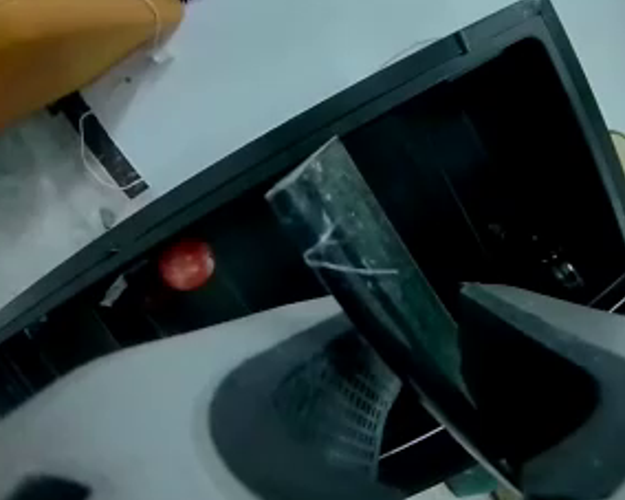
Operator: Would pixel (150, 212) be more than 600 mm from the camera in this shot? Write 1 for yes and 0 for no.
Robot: 0
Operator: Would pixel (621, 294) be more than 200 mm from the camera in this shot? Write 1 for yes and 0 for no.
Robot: 1
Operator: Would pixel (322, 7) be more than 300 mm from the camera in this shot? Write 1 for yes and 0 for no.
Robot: 1
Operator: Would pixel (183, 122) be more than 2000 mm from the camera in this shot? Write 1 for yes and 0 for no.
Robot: 0
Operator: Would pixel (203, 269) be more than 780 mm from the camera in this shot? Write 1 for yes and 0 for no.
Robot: 0
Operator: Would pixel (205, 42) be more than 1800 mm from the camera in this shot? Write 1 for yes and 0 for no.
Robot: 0
